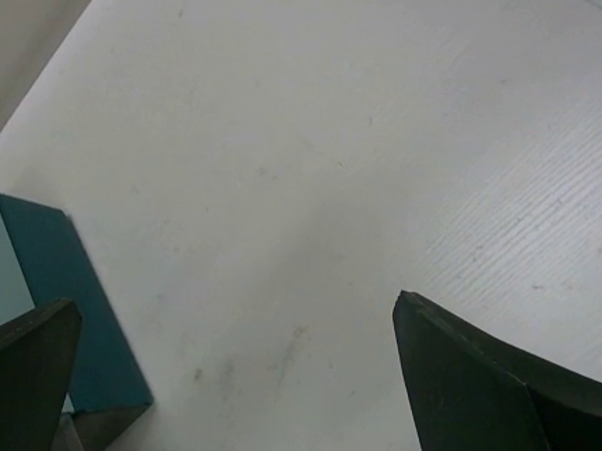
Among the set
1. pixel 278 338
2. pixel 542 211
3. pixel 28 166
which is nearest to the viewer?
pixel 542 211

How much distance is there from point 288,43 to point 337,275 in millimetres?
200

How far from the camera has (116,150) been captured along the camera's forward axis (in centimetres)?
53.9

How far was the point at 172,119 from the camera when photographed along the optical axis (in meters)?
0.509

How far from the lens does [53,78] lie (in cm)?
62.1

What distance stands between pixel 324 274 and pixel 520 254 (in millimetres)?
130

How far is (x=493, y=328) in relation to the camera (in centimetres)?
33.9

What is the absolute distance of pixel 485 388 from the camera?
0.093 metres

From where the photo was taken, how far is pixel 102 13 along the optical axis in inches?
23.52

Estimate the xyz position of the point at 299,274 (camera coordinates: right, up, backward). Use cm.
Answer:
(-0.2, -3.6, -41.1)

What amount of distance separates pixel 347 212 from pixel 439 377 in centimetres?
28.8

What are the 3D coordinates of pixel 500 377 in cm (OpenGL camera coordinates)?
(3.1, -2.4, -9.0)

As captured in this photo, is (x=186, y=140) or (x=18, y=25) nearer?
(x=186, y=140)

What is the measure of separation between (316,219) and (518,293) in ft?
0.482

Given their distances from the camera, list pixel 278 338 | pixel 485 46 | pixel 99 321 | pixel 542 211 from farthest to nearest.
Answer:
pixel 99 321 → pixel 278 338 → pixel 485 46 → pixel 542 211

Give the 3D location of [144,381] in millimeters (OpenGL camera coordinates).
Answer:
(-133, -133, -457)

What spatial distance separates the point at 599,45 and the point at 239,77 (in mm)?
269

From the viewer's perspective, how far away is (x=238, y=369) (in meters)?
0.419

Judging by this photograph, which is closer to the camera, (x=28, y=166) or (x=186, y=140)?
(x=186, y=140)

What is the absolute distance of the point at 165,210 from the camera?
0.490m

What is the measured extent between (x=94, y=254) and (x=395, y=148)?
1.013 ft

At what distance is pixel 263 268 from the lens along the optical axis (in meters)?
0.427

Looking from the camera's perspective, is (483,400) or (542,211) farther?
(542,211)
